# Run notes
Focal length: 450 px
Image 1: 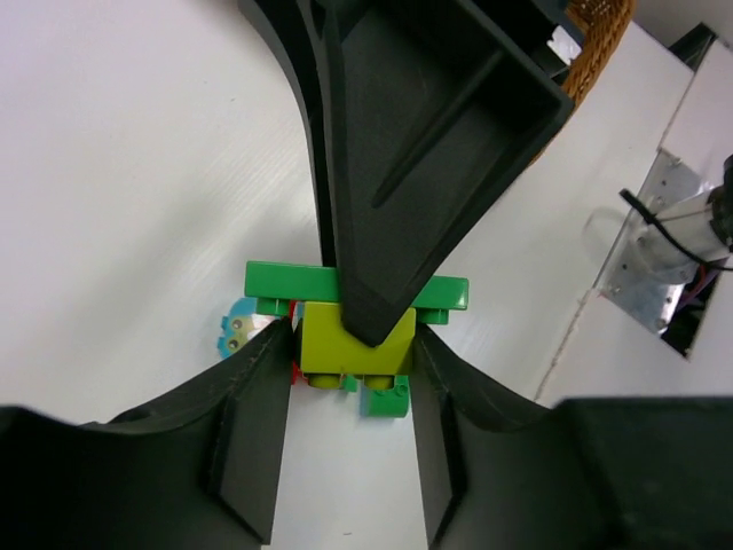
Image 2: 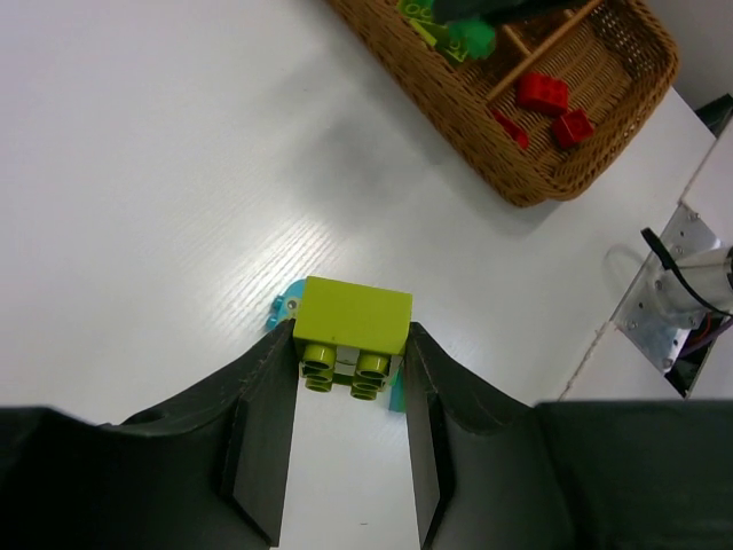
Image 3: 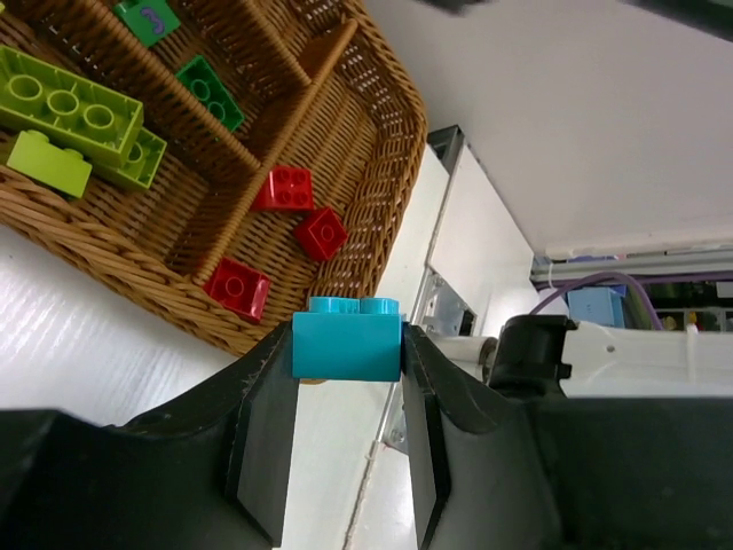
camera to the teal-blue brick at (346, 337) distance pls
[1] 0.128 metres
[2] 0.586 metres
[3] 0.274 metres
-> 1
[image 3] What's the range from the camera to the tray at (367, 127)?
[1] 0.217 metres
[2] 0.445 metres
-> 2
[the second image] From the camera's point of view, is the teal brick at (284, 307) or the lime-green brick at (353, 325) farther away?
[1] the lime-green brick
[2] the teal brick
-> 2
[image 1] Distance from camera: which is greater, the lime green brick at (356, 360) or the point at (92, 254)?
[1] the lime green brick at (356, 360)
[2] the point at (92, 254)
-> 2
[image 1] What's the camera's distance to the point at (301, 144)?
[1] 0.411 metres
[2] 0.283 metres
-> 1
